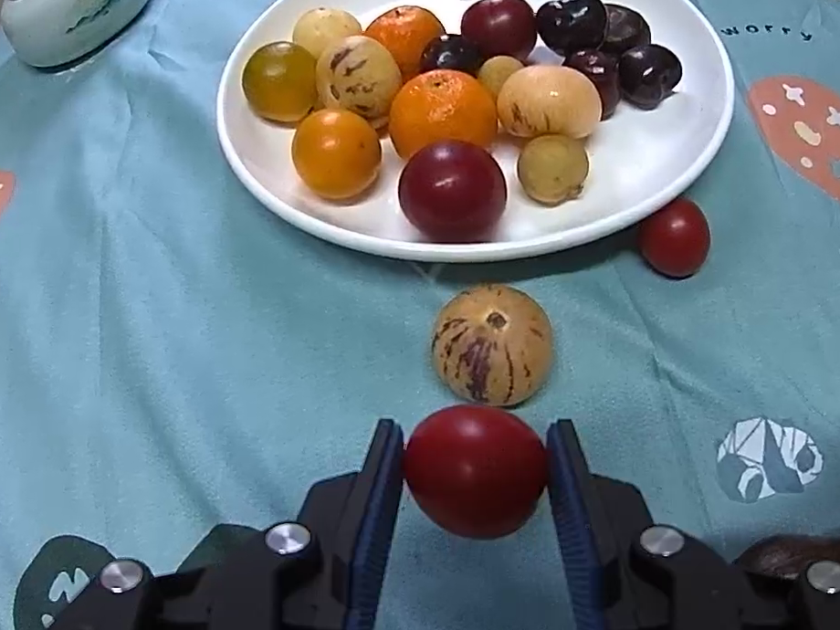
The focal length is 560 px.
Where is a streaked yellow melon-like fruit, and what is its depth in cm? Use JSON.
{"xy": [493, 344], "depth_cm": 17.6}
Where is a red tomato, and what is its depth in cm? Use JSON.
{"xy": [475, 470], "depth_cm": 11.0}
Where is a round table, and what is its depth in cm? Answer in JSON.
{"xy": [108, 351], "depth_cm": 20.5}
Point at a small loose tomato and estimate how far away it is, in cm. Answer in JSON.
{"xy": [674, 237], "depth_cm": 20.8}
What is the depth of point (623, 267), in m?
0.223
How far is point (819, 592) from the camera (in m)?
0.060
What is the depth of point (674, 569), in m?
0.070
